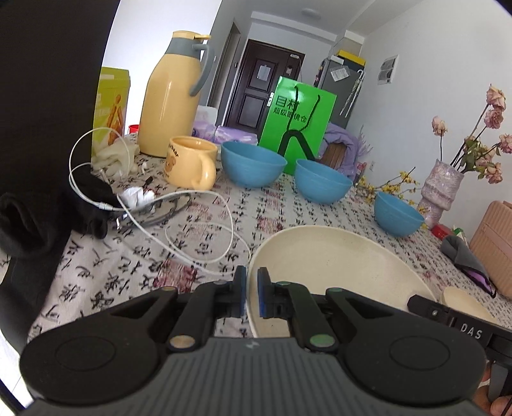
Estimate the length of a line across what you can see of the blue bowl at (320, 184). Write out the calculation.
Physical size ≈ 12.2 cm
Edges: (294, 174), (345, 194)
Apparent size = √((345 − 294)² + (194 − 174)²) = 55 px
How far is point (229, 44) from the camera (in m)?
3.297
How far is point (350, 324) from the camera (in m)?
0.066
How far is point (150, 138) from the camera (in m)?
0.488
